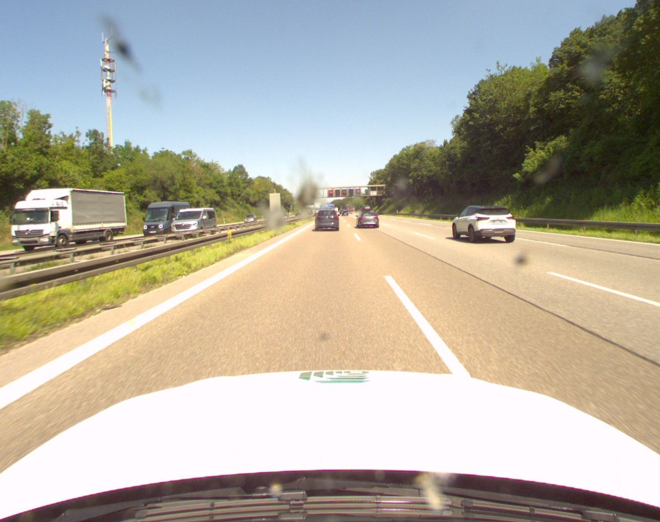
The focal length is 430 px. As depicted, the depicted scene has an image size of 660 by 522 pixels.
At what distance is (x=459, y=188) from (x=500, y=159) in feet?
56.7

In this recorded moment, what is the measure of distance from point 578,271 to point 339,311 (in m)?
6.63

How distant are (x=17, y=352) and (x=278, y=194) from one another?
35970 mm

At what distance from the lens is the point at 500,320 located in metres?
5.96

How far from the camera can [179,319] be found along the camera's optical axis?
6302 mm

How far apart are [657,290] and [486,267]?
3.96 m

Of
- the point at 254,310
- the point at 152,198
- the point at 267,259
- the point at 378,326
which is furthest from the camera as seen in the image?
the point at 152,198

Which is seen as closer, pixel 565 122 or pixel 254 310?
pixel 254 310

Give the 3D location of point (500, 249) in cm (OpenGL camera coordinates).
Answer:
(618, 48, -1575)

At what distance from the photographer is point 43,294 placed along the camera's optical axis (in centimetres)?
683

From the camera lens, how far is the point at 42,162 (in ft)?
147

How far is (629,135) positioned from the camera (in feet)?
96.5

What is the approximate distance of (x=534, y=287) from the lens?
322 inches

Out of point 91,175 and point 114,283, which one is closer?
point 114,283

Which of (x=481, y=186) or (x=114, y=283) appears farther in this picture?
(x=481, y=186)

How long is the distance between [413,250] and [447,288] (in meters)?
7.47

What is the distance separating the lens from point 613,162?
29961 mm

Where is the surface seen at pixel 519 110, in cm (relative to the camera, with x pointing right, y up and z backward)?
(2063, 1611, -4525)

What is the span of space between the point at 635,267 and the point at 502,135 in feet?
147

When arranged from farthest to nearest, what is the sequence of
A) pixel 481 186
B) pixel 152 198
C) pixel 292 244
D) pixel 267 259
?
pixel 152 198, pixel 481 186, pixel 292 244, pixel 267 259

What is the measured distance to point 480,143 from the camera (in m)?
54.8

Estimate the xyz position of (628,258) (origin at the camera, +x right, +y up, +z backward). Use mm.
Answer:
(8533, 128, -12453)

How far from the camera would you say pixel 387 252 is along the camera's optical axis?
15365 millimetres
